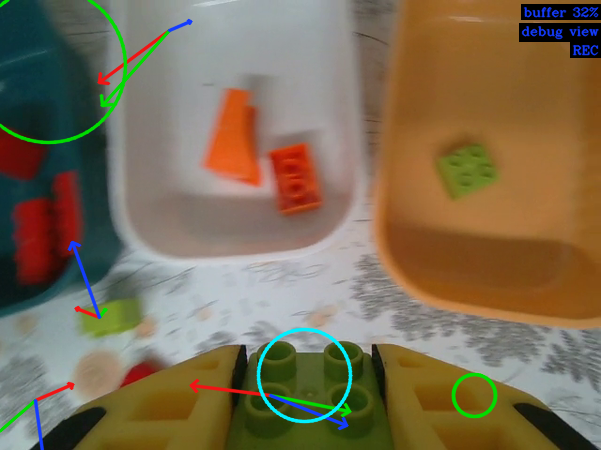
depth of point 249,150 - 26.5 centimetres.
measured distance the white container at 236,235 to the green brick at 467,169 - 17.9 centimetres.
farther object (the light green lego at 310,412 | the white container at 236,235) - The white container.
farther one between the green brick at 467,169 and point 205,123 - Point 205,123.
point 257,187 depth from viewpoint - 29.3 centimetres.
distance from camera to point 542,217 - 27.0 centimetres.
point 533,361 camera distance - 26.1 centimetres.
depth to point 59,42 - 26.5 centimetres.
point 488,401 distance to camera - 6.4 centimetres.
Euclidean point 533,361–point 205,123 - 31.1 centimetres.
